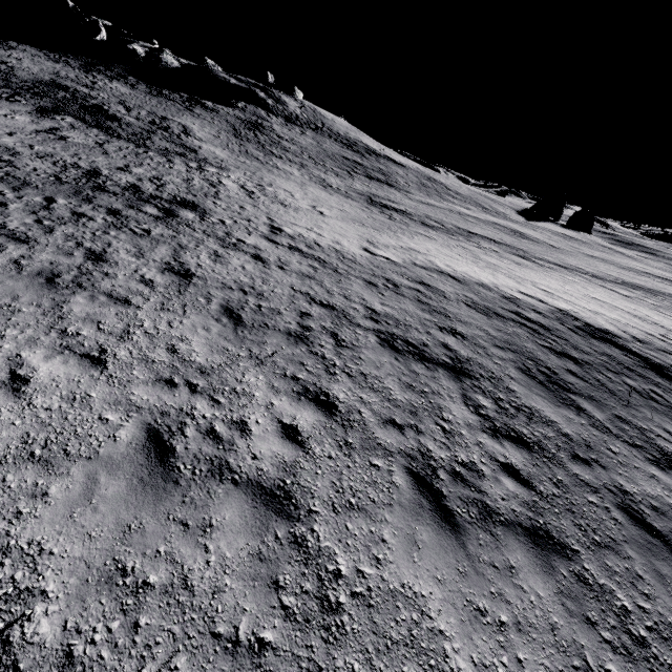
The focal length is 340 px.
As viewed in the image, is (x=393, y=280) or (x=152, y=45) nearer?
(x=393, y=280)

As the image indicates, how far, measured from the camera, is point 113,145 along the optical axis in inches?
919

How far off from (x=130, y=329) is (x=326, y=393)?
13.5ft

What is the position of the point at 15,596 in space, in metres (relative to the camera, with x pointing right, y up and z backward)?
(-2.98, -2.43, -3.12)

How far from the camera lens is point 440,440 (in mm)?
6348

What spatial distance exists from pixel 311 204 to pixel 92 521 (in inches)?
921

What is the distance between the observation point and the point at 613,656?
4109 mm

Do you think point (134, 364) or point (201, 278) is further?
point (201, 278)

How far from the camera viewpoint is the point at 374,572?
13.5ft

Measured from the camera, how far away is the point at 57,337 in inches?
236

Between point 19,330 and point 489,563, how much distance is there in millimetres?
8450

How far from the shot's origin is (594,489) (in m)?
6.34

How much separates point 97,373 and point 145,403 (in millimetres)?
1079

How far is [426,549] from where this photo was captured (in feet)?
14.9

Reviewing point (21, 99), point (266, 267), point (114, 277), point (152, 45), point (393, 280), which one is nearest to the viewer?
point (114, 277)

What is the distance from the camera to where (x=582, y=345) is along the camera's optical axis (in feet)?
40.3

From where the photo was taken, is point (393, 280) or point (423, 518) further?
point (393, 280)

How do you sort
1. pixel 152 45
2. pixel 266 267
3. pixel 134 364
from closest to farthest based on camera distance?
pixel 134 364 → pixel 266 267 → pixel 152 45

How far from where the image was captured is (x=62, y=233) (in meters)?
9.79

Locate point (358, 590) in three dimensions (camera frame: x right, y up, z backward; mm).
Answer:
(264, -2972, -3922)

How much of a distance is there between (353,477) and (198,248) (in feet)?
31.1

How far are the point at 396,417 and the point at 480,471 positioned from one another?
5.62ft

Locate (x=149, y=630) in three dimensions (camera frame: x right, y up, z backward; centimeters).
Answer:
(-177, -279, -319)
